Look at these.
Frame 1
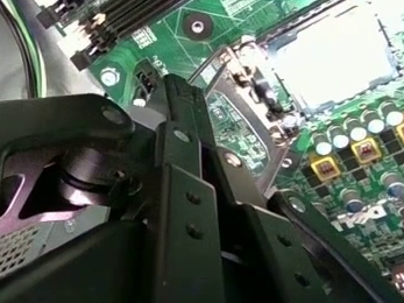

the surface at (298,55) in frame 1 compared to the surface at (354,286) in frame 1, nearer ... the surface at (354,286) in frame 1
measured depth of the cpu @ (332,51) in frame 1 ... 180 mm
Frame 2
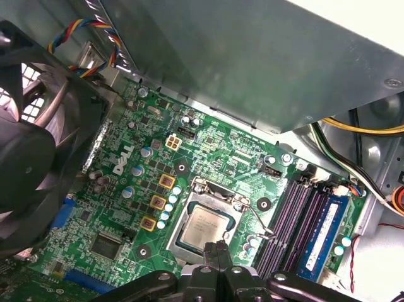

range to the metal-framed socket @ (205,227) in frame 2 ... 200 mm
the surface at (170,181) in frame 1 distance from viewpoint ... 95 mm
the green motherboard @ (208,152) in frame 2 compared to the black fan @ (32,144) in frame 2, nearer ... the black fan
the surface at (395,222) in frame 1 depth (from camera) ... 233 mm
